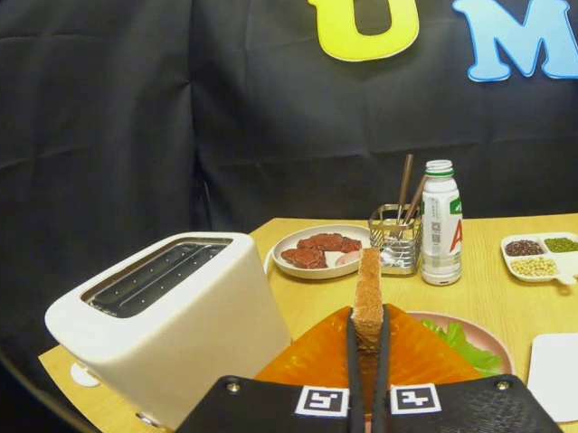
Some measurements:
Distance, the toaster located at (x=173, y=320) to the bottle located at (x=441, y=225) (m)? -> 0.352 m
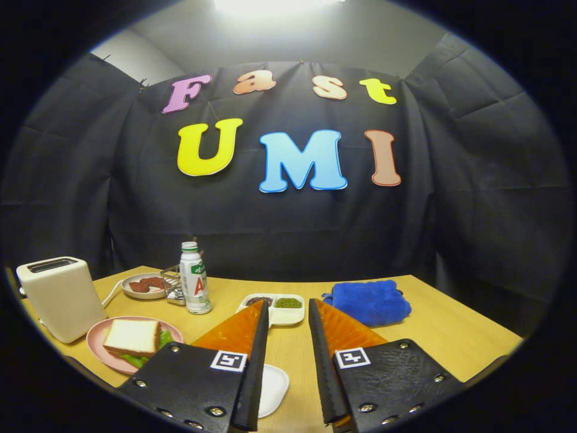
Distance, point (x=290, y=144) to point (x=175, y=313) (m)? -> 0.801 m
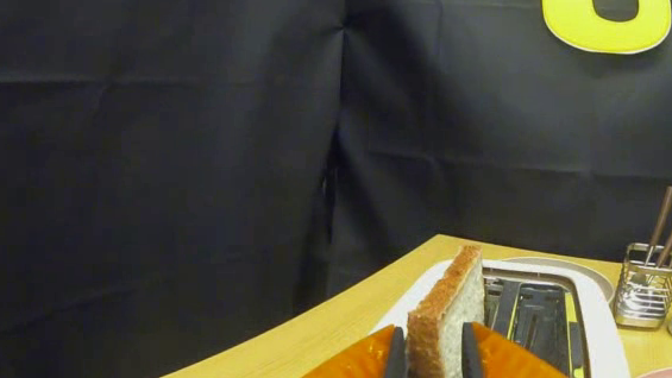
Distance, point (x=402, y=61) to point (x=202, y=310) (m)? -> 0.776 m
